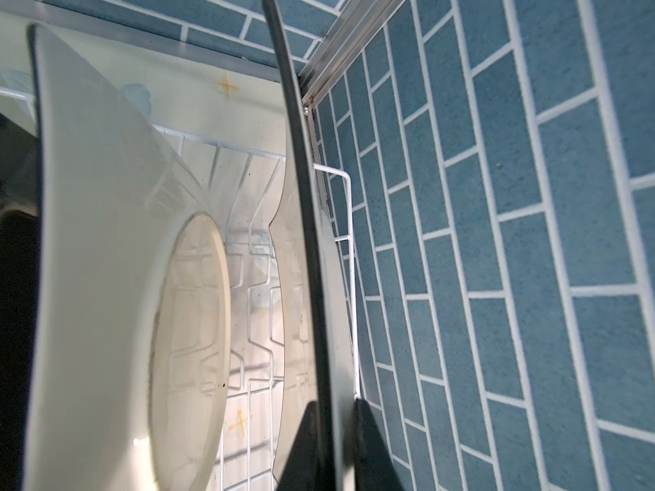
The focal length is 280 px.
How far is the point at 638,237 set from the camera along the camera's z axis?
174 mm

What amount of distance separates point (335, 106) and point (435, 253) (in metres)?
0.267

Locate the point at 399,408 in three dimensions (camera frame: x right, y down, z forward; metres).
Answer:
(0.098, 0.208, 0.367)

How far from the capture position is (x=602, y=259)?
18.9 cm

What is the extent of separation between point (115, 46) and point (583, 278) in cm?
46.8

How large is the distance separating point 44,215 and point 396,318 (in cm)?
34.3

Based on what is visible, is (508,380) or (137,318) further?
(508,380)

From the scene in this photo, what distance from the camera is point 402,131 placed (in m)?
0.328

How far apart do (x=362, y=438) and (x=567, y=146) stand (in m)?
0.243

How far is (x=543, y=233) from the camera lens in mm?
217

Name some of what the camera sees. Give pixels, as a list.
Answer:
- pale plate (105,255)
- dark-rimmed plate (302,203)

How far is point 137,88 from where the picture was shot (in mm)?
301

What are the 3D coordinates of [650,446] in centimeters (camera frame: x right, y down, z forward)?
(21.6, 12.5, 17.3)

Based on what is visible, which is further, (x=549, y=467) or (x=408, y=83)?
(x=408, y=83)

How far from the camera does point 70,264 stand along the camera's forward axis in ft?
0.263

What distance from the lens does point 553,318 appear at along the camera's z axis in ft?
0.705

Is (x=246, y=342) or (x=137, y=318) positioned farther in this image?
(x=246, y=342)

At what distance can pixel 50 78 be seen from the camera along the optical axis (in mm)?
88
